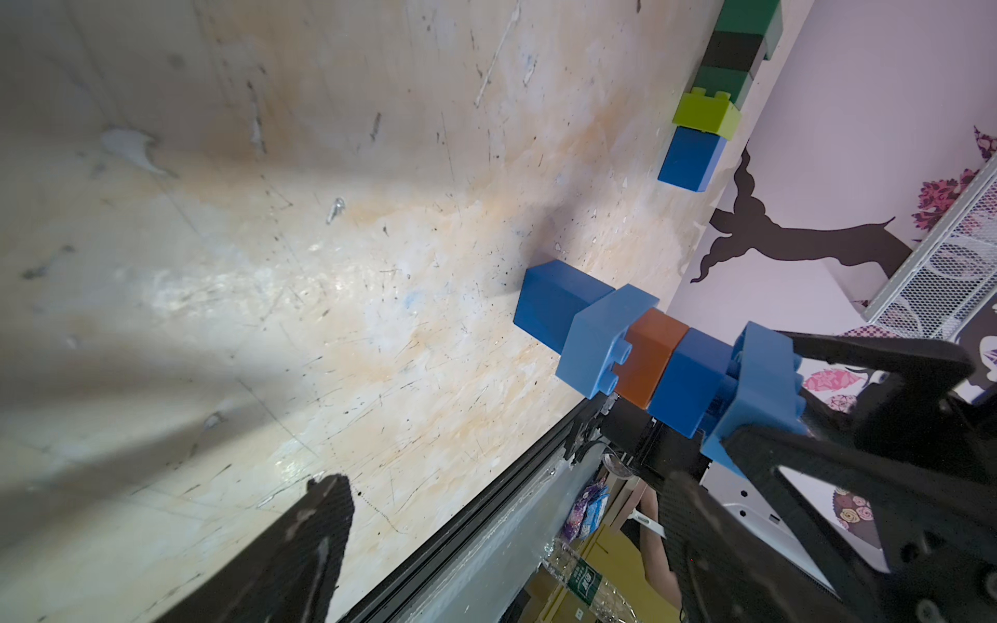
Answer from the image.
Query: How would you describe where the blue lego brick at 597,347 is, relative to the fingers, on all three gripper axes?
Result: I'd say 0.040 meters to the right, 0.006 meters up and 0.059 meters forward.
